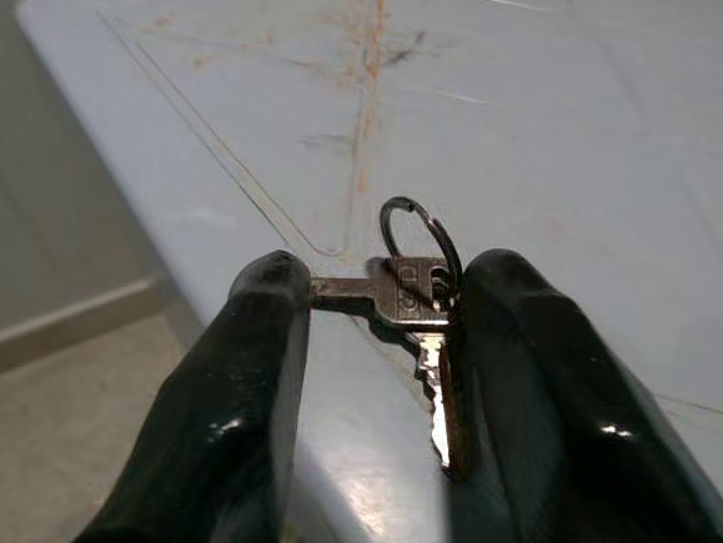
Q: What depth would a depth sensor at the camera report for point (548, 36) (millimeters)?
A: 238mm
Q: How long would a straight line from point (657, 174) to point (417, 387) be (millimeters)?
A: 124mm
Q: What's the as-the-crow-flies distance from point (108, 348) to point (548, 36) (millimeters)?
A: 879mm
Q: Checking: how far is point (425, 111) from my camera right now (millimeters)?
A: 177mm
